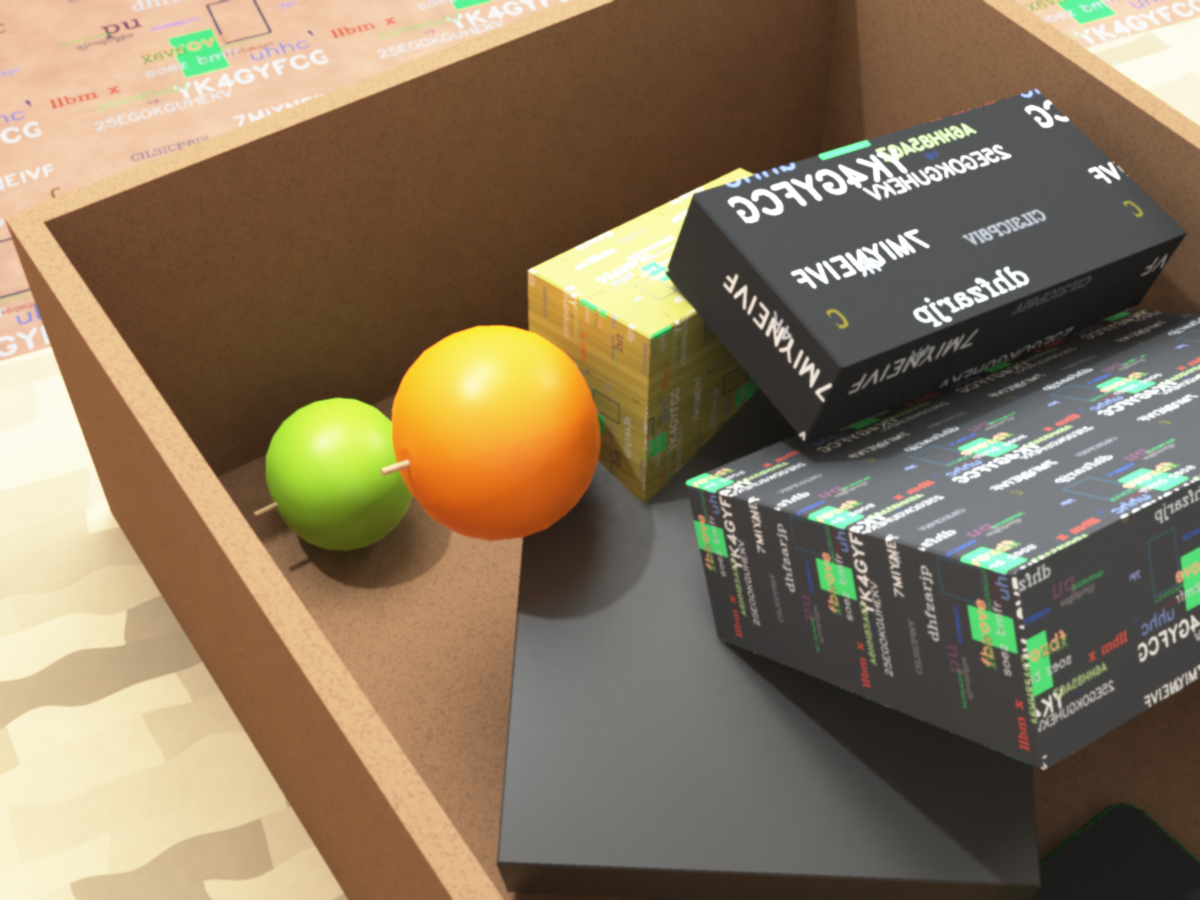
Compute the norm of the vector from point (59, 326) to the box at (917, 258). 31.0 centimeters
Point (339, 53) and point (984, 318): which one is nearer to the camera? point (984, 318)
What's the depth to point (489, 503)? 56.8 centimeters
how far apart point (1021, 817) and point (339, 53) 186.0 centimeters
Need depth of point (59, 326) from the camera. 60.2 centimeters
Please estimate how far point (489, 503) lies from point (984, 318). 18.2 centimeters
